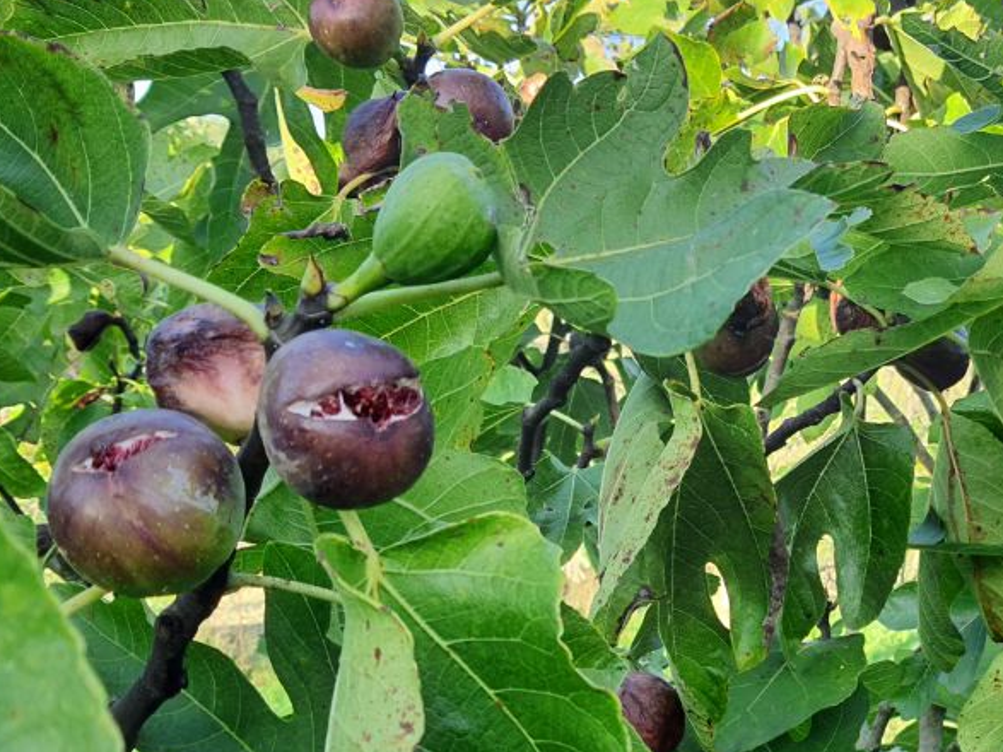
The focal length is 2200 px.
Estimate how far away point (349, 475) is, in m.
0.556
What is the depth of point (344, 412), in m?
0.548
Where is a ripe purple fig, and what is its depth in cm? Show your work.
Position in the image: (146, 503)
Opposite edges: (45, 511), (241, 493)
Apparent size = √((241 - 45)² + (511 - 493)²) = 197 px
Actual size ≈ 4.9 cm
Depth = focal length × actual size / apparent size = 2200 × 4.9 / 197 = 54.7 cm
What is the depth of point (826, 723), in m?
1.018
